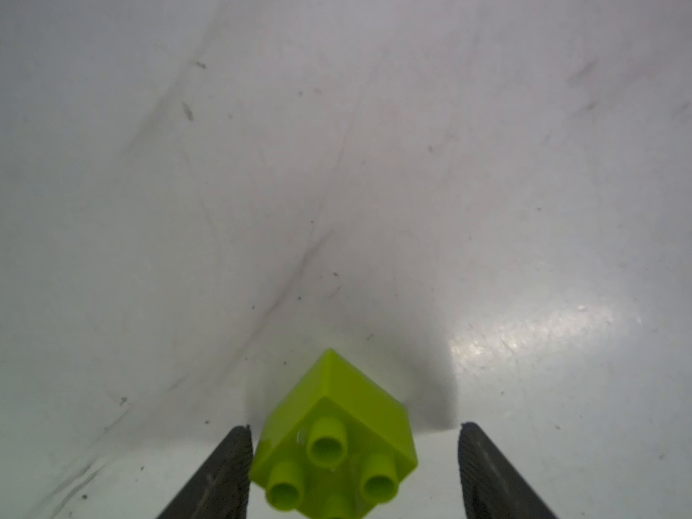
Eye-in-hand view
Prompt: Please report the left/right offset of the green block at (333,461) from the gripper. In metres, please.
Response: 0.003 meters to the left

